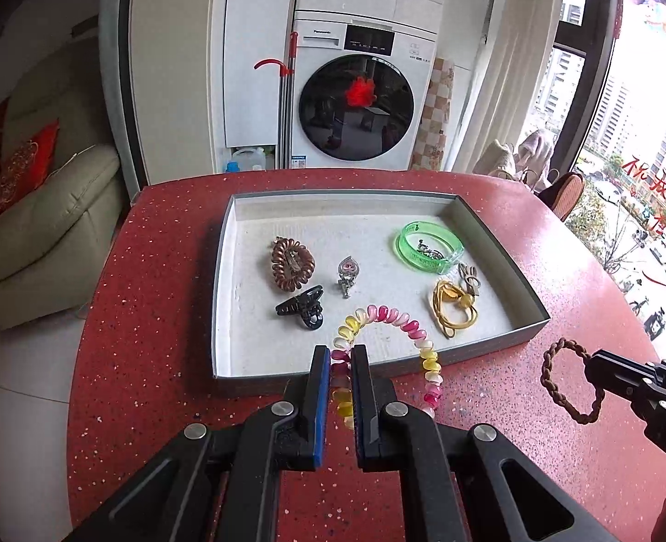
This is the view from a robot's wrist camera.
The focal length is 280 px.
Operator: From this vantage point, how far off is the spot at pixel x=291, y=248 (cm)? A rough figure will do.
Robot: Around 27 centimetres.
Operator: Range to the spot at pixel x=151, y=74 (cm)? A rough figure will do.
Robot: Around 56 centimetres.
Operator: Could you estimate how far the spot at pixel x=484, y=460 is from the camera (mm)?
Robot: Around 49 millimetres.
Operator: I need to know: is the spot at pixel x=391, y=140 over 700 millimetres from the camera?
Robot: Yes.
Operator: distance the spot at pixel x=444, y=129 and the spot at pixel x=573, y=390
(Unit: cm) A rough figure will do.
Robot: Around 136 centimetres.
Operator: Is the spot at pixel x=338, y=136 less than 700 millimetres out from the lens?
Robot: No.
